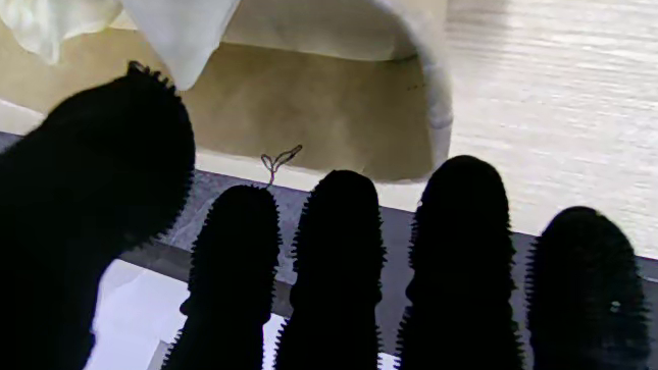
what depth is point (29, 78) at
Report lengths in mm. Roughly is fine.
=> 195
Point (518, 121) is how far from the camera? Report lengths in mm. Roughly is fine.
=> 195
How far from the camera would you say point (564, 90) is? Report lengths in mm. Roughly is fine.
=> 169
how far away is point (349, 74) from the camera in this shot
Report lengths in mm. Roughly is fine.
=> 178
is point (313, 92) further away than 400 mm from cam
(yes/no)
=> no
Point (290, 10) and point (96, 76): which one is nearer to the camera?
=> point (290, 10)
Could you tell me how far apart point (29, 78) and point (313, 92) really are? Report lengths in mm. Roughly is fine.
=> 106
